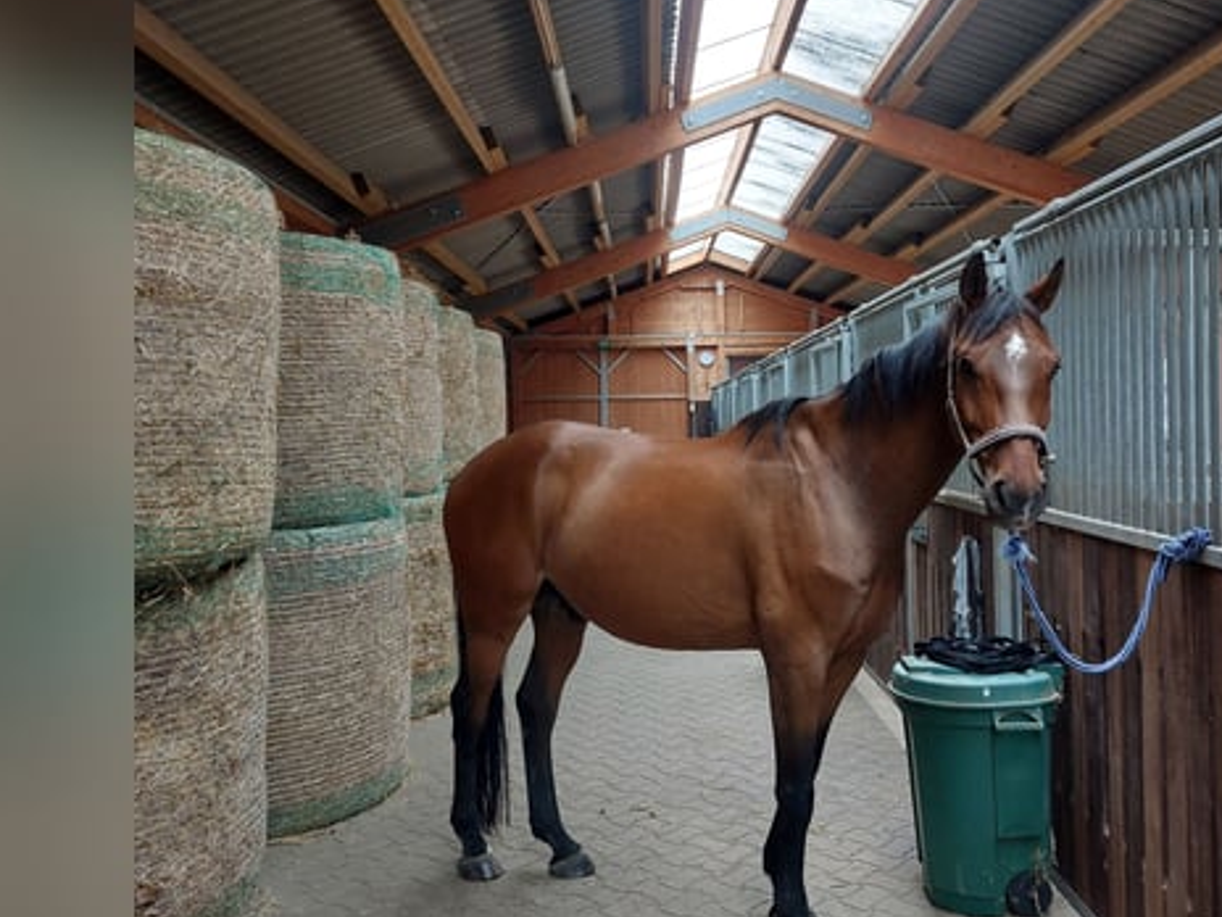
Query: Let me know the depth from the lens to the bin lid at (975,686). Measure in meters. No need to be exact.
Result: 3.38
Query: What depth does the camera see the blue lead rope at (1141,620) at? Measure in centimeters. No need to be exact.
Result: 295
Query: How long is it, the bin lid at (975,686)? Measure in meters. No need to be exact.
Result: 0.52
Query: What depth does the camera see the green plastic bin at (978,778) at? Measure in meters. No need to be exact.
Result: 3.40
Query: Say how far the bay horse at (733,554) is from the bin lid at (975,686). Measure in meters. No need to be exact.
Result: 0.83
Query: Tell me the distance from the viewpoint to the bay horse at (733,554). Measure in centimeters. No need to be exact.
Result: 357
